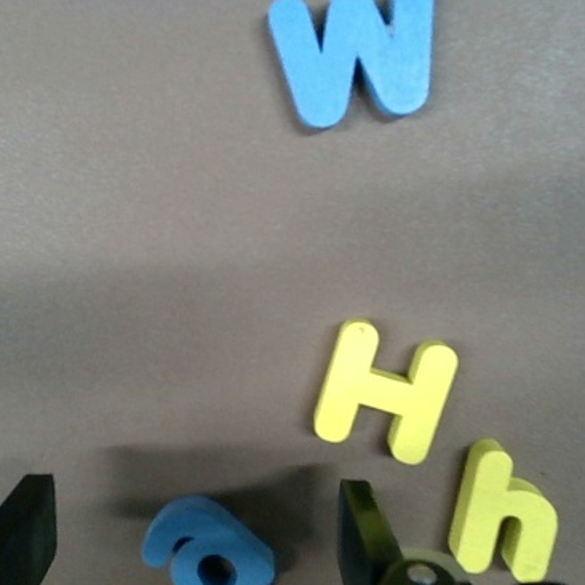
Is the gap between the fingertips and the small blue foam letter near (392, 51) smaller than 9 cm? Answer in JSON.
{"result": false}

